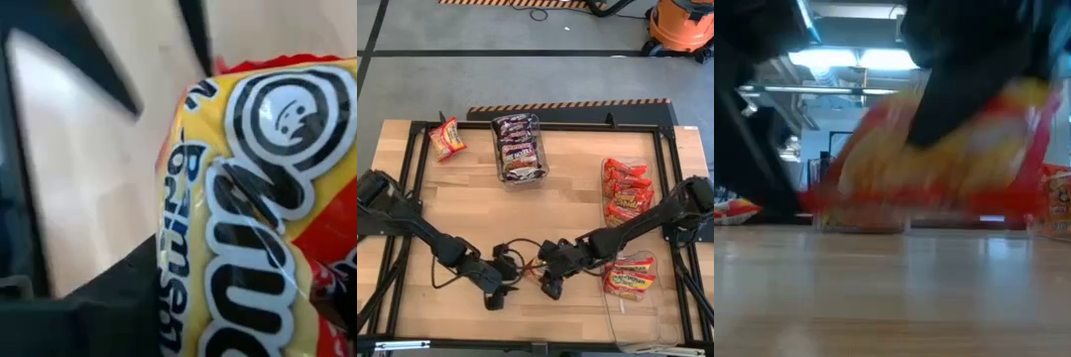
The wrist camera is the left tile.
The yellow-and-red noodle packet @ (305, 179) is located 2 inches from the end effector's fingertips.
